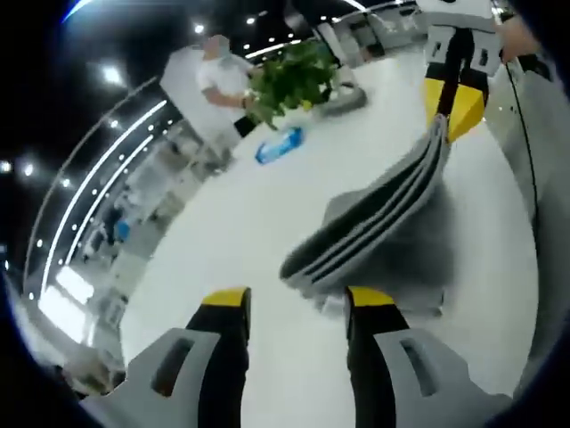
- From this vantage point, how far off is the surface at <248, 234>?
- Maybe 397 mm.
- depth from camera for the surface at <373, 350>
- I'd estimate 52 mm.
- Is distance camera to the surface at <347, 168> smaller than 500 mm? (yes/no)
- Yes
- How far is the surface at <432, 135> from where the picture was taken?
- Approximately 101 mm.
- How much farther away does the surface at <227, 87> sit than the surface at <290, 323>?
- Estimated 1039 mm.
- How far apart are the surface at <432, 135> and the surface at <248, 234> in real space, point to point?
- approx 370 mm
